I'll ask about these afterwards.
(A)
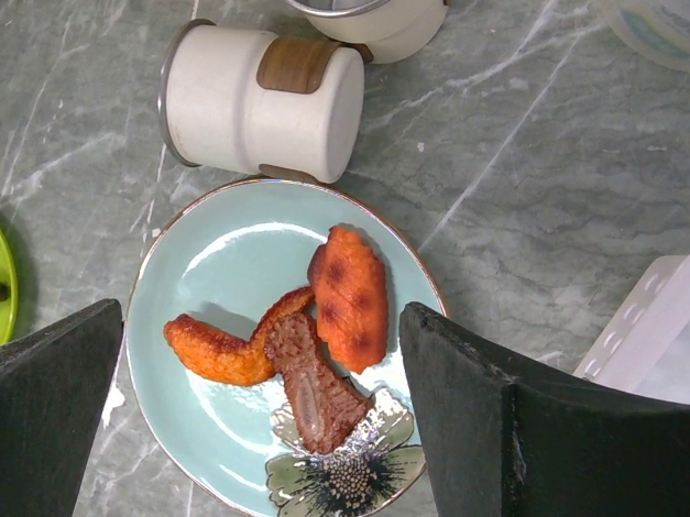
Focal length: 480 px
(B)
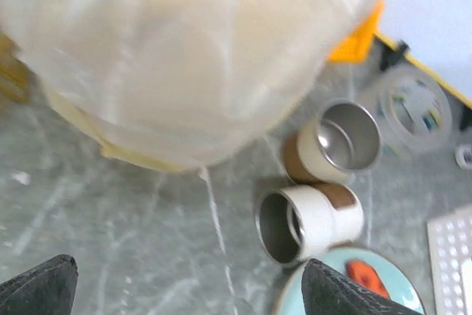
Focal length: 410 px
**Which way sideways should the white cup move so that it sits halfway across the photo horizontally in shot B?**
left

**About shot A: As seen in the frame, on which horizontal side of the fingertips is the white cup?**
left

